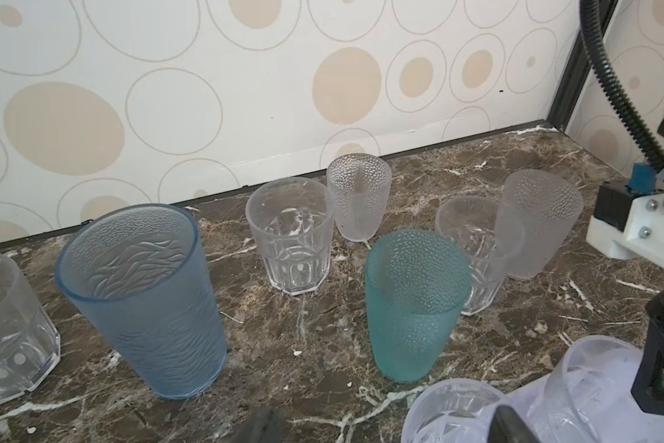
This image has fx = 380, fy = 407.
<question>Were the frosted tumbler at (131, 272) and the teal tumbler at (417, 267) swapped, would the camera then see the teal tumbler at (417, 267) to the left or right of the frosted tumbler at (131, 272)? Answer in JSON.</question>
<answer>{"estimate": "left"}</answer>
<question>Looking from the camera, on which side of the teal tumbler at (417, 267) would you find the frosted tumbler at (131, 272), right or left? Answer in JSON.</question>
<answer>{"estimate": "left"}</answer>
